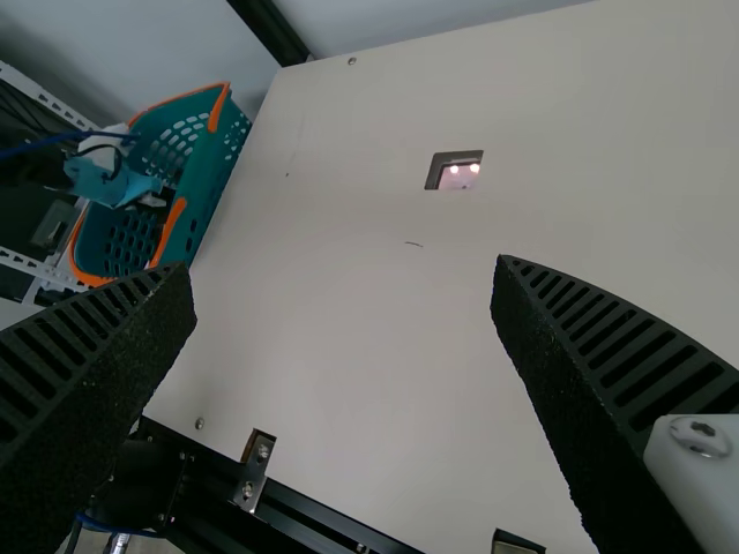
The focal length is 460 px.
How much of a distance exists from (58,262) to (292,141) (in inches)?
32.40

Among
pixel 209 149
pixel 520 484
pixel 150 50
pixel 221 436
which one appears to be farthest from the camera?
pixel 150 50

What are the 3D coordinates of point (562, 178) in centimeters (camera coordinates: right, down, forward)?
(19.1, -9.8, 44.8)

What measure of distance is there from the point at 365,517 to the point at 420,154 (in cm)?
40.3

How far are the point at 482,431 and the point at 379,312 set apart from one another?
0.541ft

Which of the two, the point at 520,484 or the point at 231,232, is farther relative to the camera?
the point at 231,232

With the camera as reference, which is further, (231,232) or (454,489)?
(231,232)

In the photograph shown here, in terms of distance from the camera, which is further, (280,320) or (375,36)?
(375,36)

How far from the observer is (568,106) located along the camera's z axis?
476 mm

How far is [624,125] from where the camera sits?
1.435ft

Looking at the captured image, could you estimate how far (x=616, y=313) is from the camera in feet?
0.283

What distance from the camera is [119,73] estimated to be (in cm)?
108.3

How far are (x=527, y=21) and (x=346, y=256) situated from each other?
36.5cm

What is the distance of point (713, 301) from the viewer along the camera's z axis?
347mm

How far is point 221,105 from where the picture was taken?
73.6cm

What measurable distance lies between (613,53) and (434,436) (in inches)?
17.08

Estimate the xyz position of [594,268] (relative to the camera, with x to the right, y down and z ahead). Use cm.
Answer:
(19.9, -0.7, 40.2)

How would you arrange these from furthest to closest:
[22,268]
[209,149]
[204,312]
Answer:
1. [22,268]
2. [209,149]
3. [204,312]

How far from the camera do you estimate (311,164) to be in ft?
2.132

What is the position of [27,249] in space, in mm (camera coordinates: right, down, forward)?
(-832, -65, 1087)

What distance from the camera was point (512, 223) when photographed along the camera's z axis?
457 millimetres

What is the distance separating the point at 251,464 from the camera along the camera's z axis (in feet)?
1.649

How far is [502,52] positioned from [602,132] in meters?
0.181
